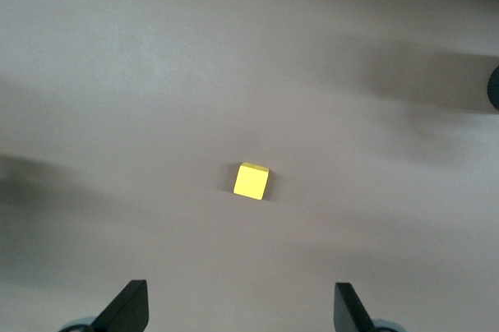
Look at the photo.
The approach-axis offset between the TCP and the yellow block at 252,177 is 37.7 centimetres.
